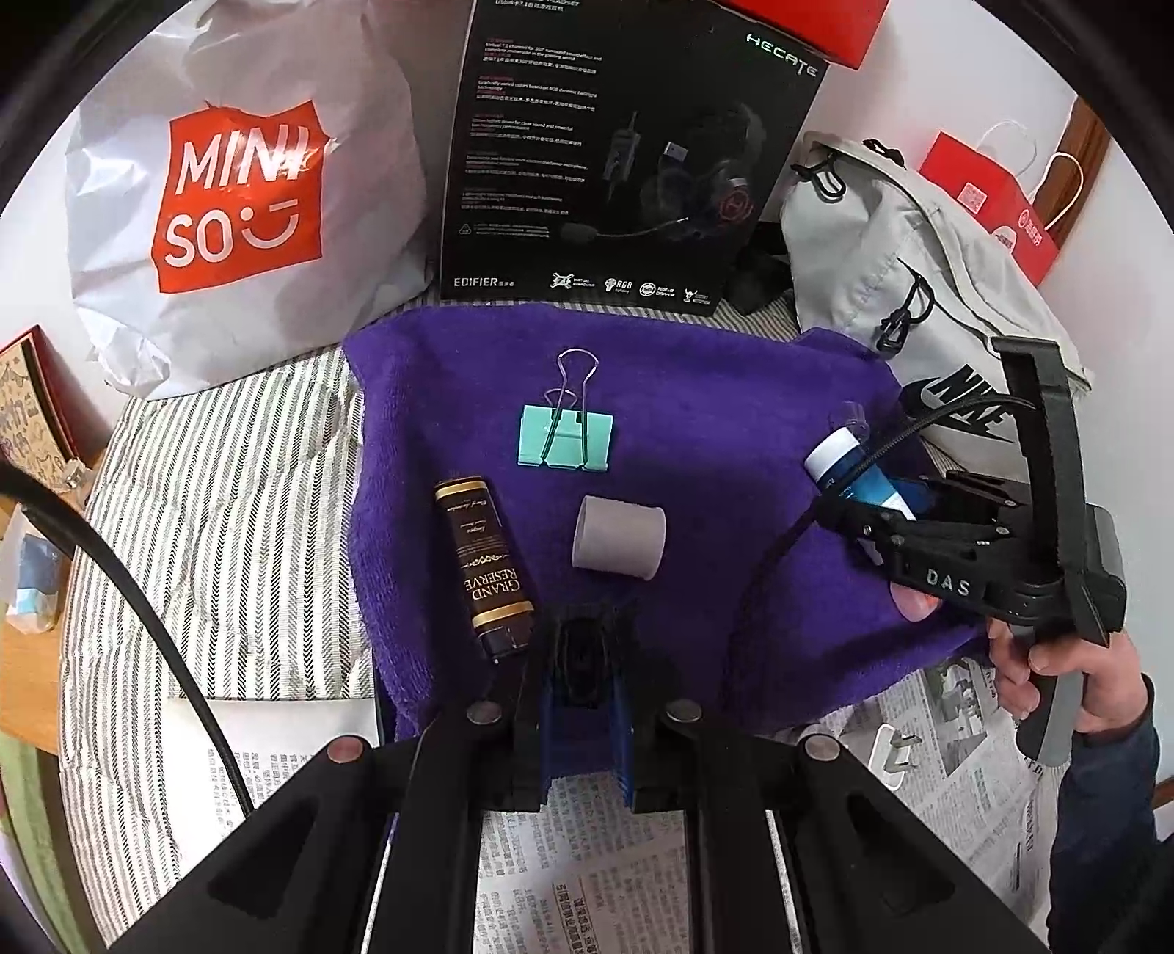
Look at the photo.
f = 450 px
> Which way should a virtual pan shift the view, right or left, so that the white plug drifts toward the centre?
Right.
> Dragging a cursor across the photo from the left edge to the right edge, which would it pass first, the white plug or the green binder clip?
The green binder clip.
